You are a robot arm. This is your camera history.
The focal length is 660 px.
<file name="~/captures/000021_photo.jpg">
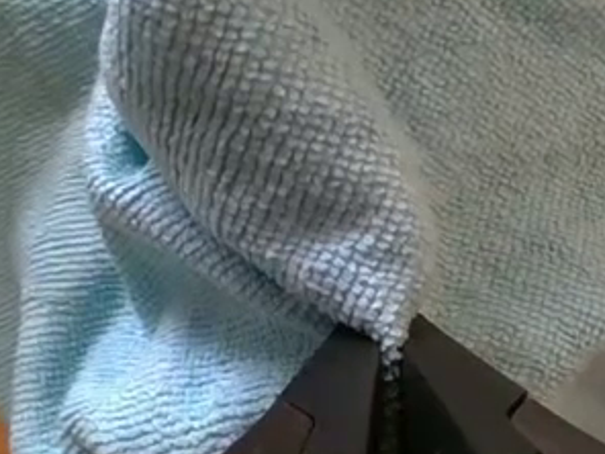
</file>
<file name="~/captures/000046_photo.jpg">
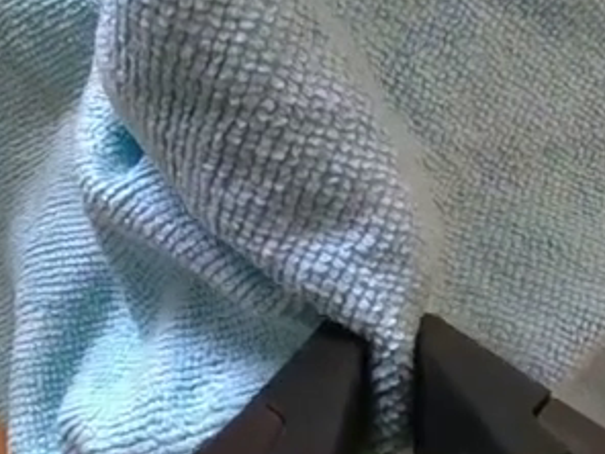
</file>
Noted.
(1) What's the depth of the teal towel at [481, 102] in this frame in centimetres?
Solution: approx. 12.3 cm
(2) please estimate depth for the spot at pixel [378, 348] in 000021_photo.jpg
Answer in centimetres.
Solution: approx. 9.1 cm
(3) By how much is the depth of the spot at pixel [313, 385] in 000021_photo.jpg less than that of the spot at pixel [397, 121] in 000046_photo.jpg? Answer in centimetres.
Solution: 3.8 cm
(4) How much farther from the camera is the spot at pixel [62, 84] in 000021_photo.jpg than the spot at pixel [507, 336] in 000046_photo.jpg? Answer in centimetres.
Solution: 5.3 cm
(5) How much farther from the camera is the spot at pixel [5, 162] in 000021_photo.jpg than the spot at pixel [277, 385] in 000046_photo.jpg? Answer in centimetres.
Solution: 10.4 cm
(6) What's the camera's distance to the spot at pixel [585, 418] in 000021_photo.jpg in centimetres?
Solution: approx. 14.0 cm
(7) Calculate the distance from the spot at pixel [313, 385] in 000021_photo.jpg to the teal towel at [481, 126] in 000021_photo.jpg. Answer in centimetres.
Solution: approx. 6.9 cm
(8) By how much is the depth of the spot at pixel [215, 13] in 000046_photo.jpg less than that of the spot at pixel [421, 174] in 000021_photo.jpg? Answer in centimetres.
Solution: 2.5 cm
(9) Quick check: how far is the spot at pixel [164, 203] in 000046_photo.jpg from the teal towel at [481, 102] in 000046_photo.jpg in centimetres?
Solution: approx. 6.1 cm
